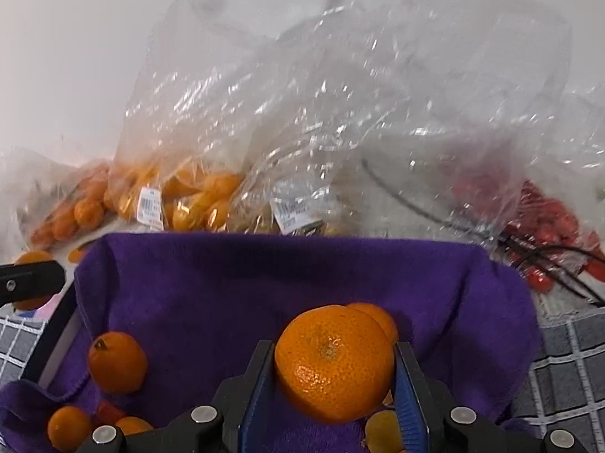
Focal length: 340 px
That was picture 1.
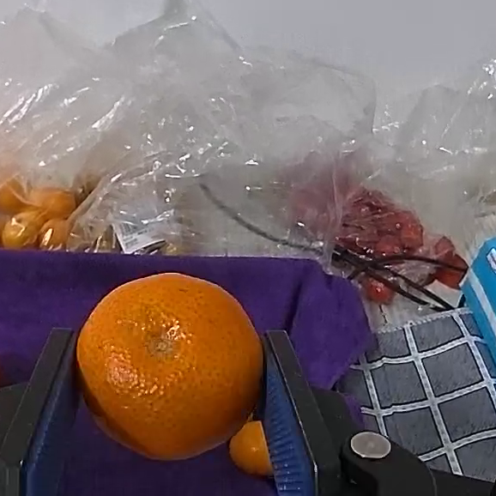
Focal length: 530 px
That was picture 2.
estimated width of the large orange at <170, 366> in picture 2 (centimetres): 3.8
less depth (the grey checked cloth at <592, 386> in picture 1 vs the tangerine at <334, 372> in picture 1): tangerine
